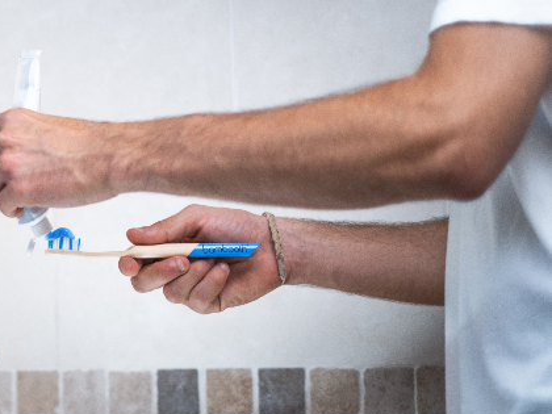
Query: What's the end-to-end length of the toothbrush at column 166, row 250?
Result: approx. 0.19 m
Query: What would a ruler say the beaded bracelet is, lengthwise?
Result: approx. 0.07 m
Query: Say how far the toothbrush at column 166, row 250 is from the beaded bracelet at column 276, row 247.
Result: approx. 0.15 m
